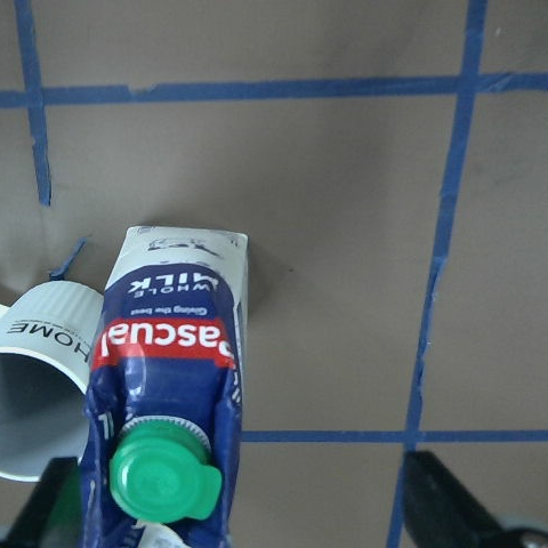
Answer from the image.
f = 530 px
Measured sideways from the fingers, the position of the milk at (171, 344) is 0.021 m left.
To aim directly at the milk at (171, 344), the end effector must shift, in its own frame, up.
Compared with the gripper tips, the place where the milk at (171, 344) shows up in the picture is higher.
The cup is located 0.212 m from the end effector's fingertips.
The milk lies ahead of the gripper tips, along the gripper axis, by 0.016 m.
